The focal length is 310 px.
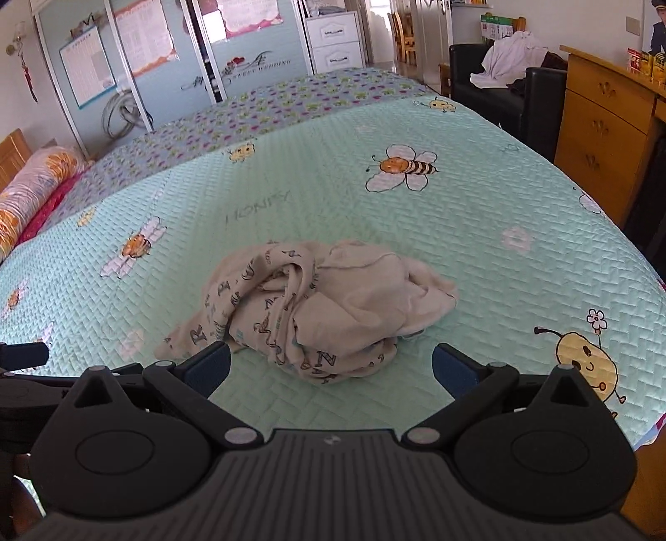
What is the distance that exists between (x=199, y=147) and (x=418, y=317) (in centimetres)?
94.2

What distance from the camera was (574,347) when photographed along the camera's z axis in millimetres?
258

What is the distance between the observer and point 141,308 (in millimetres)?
423

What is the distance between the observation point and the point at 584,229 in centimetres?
35.7

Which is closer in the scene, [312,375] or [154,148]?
[312,375]

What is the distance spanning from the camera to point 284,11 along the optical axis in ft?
5.238

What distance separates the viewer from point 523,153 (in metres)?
0.527

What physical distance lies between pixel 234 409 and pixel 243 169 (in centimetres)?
55.9

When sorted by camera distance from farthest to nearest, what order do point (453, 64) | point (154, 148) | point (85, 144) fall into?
1. point (85, 144)
2. point (453, 64)
3. point (154, 148)

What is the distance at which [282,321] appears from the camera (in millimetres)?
262

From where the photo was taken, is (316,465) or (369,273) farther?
(369,273)

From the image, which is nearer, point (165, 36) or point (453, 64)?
point (453, 64)

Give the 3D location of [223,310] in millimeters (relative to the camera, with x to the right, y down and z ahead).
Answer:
(-116, 39, 308)

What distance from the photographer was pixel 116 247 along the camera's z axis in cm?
57.5

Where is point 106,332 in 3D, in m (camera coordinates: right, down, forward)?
(-0.376, 0.099, 0.402)

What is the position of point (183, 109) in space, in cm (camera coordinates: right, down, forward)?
(-117.8, -126.1, 196.5)

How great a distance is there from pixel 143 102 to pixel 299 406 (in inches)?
100.65

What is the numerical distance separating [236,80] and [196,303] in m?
2.164

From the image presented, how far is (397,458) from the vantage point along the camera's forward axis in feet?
0.162

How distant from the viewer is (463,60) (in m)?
1.260

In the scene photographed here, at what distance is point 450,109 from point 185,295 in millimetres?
776

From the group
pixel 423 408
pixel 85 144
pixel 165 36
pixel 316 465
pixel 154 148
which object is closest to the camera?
pixel 316 465

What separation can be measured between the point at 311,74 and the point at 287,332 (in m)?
2.307
